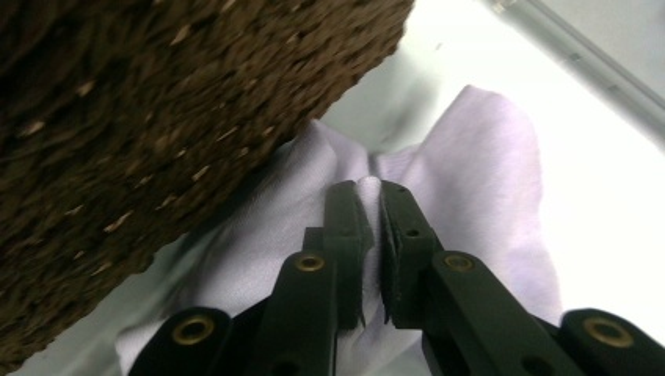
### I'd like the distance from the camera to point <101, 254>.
~93mm

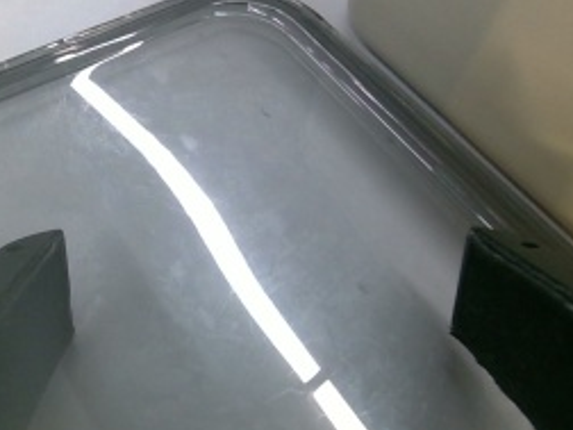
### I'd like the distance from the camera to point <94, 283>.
~105mm

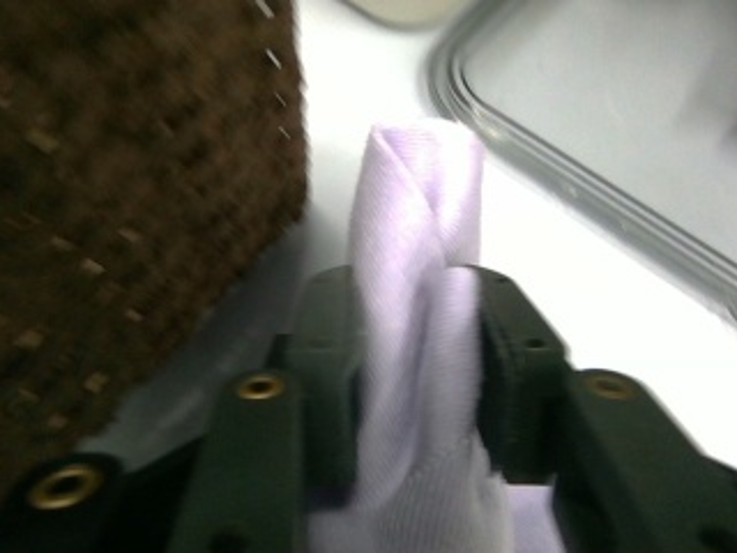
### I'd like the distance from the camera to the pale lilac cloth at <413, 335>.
~92mm

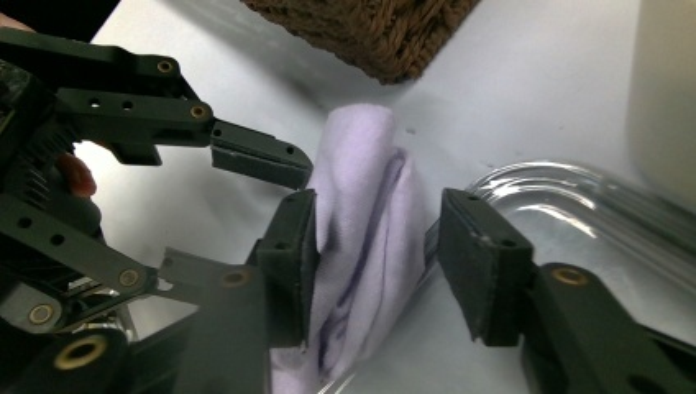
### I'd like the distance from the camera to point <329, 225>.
~92mm

